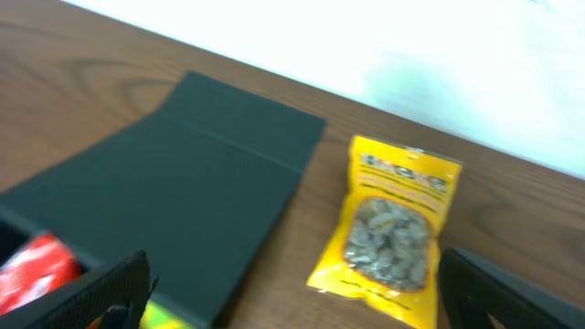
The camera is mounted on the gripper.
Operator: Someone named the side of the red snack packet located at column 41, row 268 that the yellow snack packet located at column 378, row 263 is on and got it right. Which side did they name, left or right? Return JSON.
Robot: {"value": "right"}
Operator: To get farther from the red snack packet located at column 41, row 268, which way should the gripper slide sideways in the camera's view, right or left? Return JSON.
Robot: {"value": "right"}
